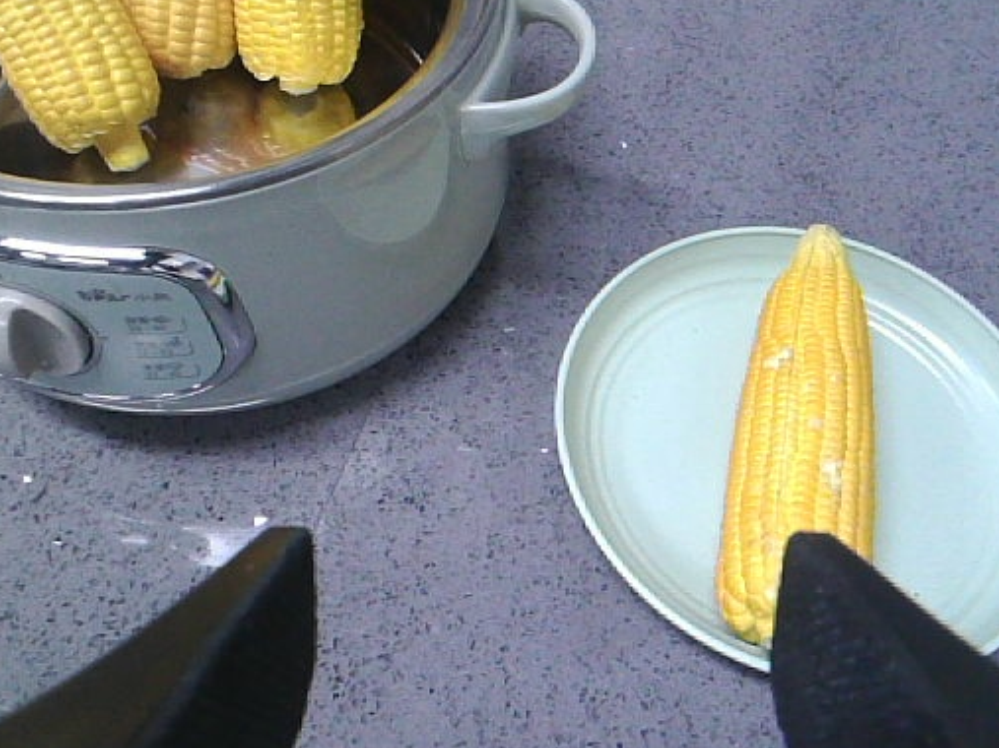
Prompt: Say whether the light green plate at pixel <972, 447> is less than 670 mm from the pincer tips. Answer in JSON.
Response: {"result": true}

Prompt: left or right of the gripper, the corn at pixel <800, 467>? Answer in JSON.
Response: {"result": "right"}

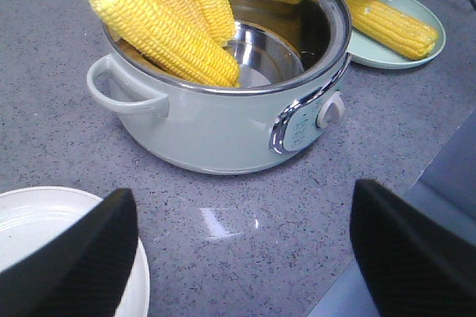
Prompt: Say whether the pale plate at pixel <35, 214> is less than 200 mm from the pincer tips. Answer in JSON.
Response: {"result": false}

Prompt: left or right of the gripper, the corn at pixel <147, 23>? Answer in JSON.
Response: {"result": "left"}

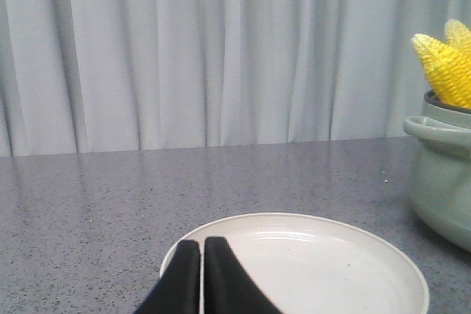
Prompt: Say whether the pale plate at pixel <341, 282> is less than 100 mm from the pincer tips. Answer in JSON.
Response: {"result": false}

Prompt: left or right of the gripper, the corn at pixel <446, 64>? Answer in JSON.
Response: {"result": "right"}

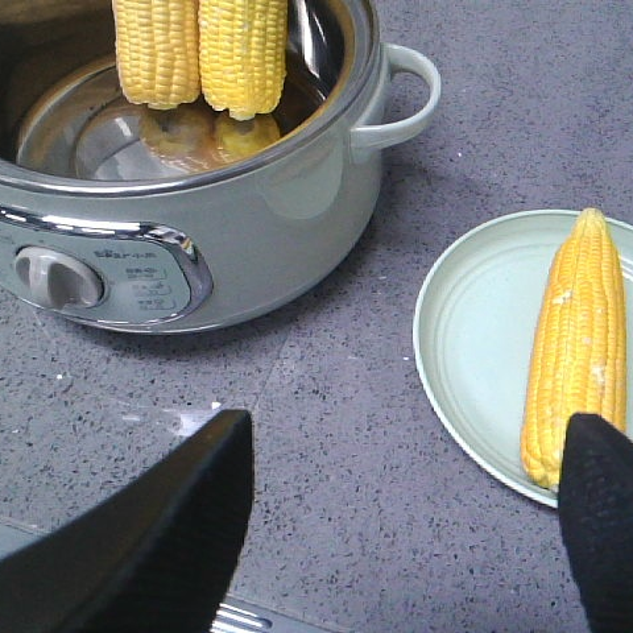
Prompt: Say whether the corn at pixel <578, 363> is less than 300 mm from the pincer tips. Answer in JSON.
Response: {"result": true}

